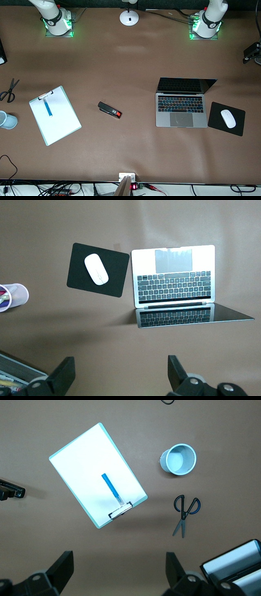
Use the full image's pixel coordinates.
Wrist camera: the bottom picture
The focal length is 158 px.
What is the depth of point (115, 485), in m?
0.566
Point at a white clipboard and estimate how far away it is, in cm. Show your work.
Pixel: (97, 473)
Endpoints: (74, 439), (121, 513)
Apparent size = √((121 - 74)² + (513 - 439)²) = 88 px
Physical size ≈ 30.6 cm
Depth = focal length · physical size / apparent size = 158 · 30.6 / 88 = 54.9 cm
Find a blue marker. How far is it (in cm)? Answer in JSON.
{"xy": [111, 488], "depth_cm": 55.3}
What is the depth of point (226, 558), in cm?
59.1
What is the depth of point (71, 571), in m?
0.146
